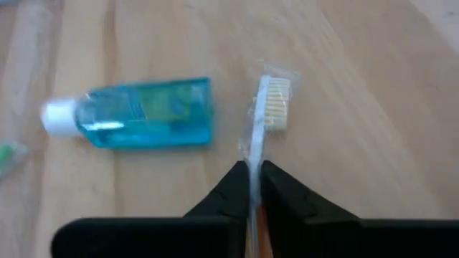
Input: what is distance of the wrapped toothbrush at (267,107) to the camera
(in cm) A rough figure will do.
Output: That's 11 centimetres.
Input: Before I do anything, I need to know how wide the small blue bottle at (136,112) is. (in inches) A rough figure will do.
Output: Looks like 1 inch.
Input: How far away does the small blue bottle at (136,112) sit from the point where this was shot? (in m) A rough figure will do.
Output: 0.10 metres.
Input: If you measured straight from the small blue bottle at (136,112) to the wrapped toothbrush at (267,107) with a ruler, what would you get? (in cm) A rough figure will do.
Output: ~6 centimetres
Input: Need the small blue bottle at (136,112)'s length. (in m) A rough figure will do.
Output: I make the small blue bottle at (136,112) about 0.08 metres.
